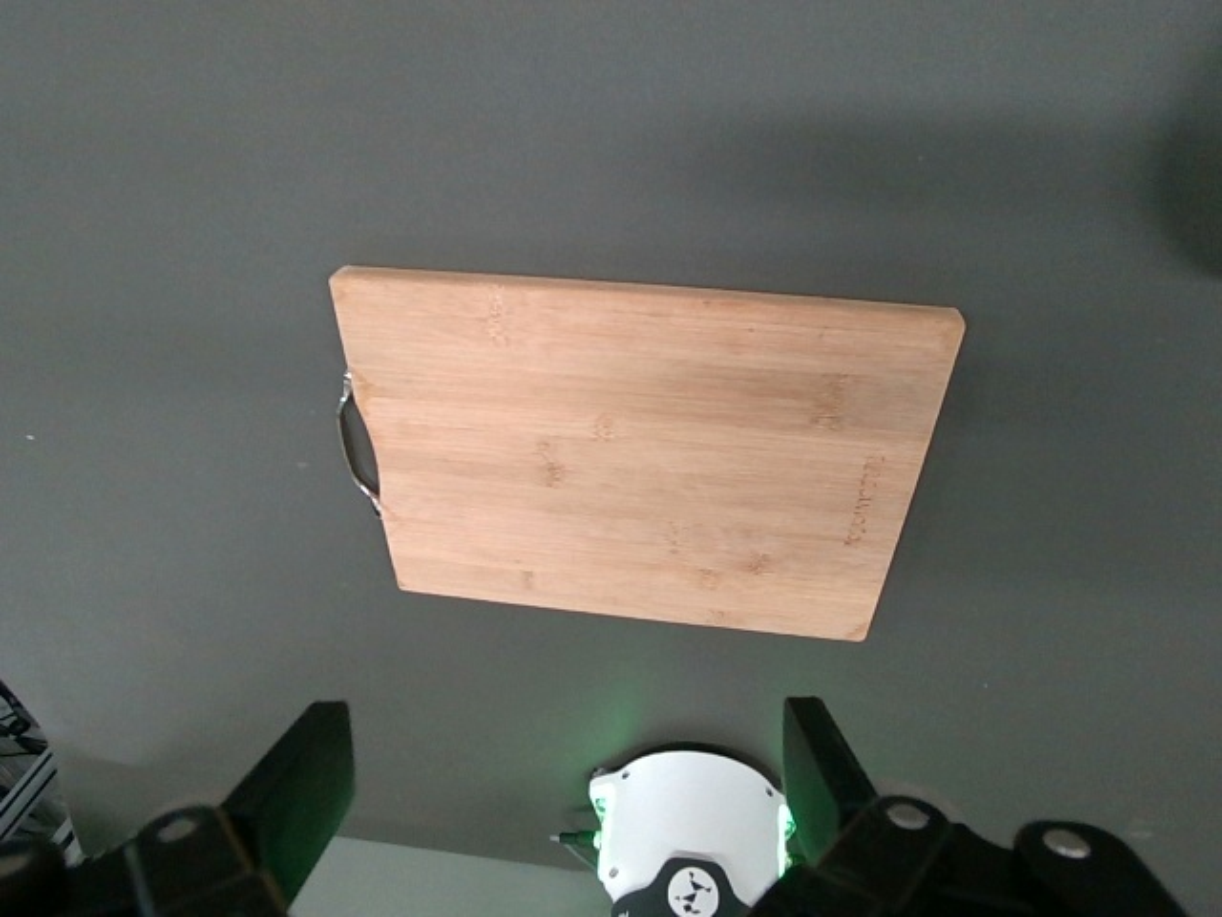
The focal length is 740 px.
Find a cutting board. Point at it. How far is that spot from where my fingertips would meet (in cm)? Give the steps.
Where the fingertips would meet: at (570, 746), depth ≈ 16.4 cm
Cutting board: at (650, 447), depth ≈ 43.0 cm
Forward = object depth - fingertip depth = 43.0 - 16.4 = 26.6 cm
Right of the fingertips ≈ 3.0 cm
Down from the fingertips ≈ -7.3 cm
Total distance = sqrt(forward^2 + right^2 + down^2) = sqrt(26.6^2 + 3.0^2 + (-7.3)^2) = 27.7 cm
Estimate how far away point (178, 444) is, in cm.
49.8
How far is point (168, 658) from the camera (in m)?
0.649
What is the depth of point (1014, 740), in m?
0.561
